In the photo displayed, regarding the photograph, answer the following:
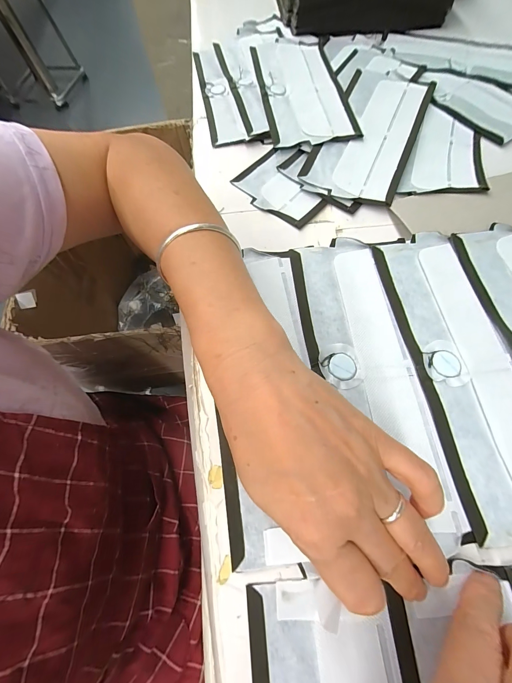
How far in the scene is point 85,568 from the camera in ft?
0.709

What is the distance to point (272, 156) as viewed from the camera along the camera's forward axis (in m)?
0.358

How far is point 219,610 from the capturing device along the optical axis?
17.5cm

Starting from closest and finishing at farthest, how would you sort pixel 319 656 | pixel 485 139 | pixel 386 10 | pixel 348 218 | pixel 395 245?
pixel 319 656 → pixel 395 245 → pixel 348 218 → pixel 485 139 → pixel 386 10

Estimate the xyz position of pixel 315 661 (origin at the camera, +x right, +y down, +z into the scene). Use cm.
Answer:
(3.3, 17.8, 16.5)

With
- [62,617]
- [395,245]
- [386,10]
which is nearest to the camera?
[62,617]

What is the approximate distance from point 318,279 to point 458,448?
163mm

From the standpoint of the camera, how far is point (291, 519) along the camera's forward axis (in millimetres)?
142

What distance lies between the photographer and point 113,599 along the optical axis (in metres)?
0.260

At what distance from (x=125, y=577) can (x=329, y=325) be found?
29.5 cm

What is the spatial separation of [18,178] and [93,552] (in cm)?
26.8

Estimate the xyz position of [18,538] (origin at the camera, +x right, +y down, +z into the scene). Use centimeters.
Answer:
(-14.2, 11.7, 17.7)

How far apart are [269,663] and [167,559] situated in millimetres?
212

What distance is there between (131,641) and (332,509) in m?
0.292

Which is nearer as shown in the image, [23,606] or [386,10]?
[23,606]

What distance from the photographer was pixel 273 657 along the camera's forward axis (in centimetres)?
16.5

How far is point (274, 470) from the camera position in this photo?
0.147m

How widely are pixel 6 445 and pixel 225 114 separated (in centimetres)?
43.4

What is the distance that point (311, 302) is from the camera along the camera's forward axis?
25.0 cm

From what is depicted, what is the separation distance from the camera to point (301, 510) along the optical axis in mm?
140

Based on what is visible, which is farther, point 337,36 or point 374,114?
point 337,36

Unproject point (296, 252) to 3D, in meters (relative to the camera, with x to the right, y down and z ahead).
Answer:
(0.037, -0.082, 0.270)
